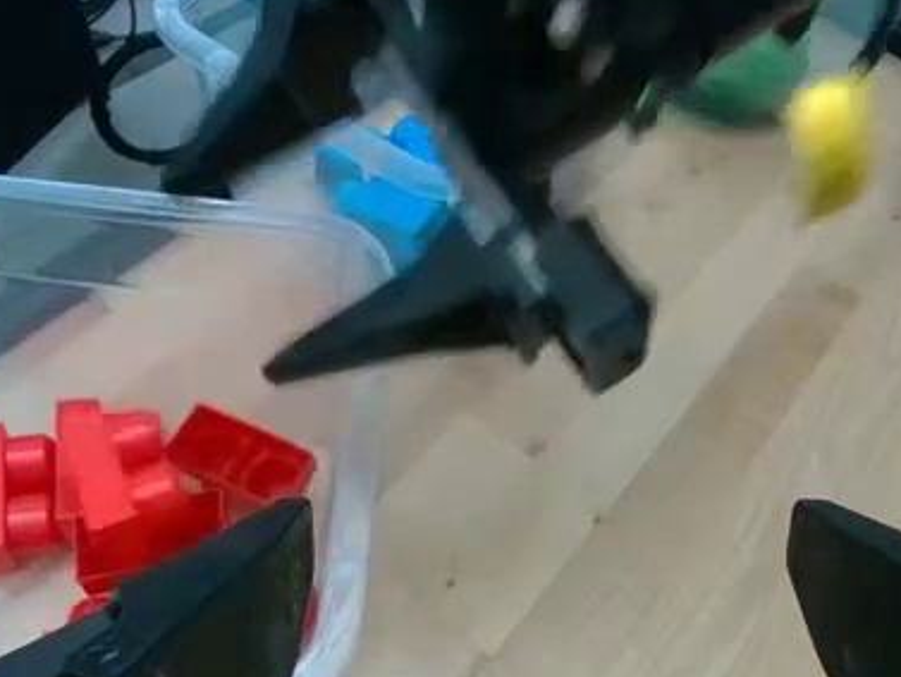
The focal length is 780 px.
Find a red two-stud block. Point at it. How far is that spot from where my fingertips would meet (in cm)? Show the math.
Where the fingertips would meet: pixel (543, 548), depth ≈ 11.0 cm
Red two-stud block: pixel (5, 465), depth ≈ 36.4 cm
Forward = object depth - fingertip depth = 36.4 - 11.0 = 25.4 cm
Right of the fingertips ≈ -23.1 cm
Down from the fingertips ≈ 0.6 cm
Straight-line distance = sqrt(forward^2 + right^2 + down^2) = sqrt(25.4^2 + (-23.1)^2 + 0.6^2) = 34.3 cm
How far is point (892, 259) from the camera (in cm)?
55.1
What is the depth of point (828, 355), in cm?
49.7
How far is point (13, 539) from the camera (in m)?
0.351
